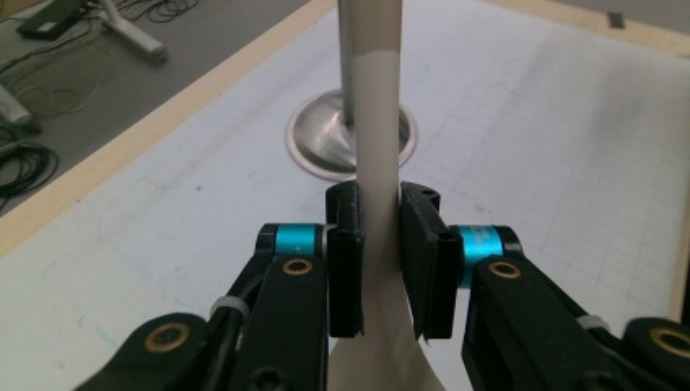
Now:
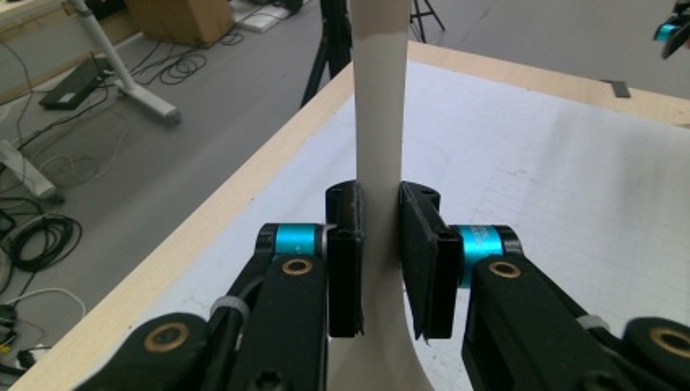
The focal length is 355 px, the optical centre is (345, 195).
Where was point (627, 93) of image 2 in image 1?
[622, 24]
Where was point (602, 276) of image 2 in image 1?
[570, 179]
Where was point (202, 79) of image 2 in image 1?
[193, 19]
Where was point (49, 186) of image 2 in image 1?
[25, 113]
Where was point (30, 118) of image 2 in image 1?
[6, 45]
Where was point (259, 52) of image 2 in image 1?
out of view
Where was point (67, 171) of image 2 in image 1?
[45, 102]
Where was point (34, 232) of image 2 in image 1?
[9, 159]
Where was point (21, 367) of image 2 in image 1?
out of view
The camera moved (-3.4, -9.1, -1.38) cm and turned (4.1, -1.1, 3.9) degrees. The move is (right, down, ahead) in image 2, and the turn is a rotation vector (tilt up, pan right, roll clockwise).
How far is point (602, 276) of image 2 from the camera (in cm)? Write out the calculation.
In image 1: (570, 179)
Lens distortion: small
Corrected for the turn = (570, 179) rotated by (-4.1, 1.1, -3.9) degrees = (578, 189)
Parallax in y = 189 - 276 = -87 px
Pixels from centre = 189 - 195 = -6 px
Depth = (focal length * move down - pixels from centre * move ahead) / parallax = (355 * (-9.1) - (-6) * (-1.38)) / (-87) = (-3230.5 - 8.28) / (-87) = -3238.78 / (-87) = 37.2 cm
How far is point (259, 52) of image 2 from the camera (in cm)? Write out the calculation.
In image 1: out of view, so can't triangulate
Depth: about 196.8 cm
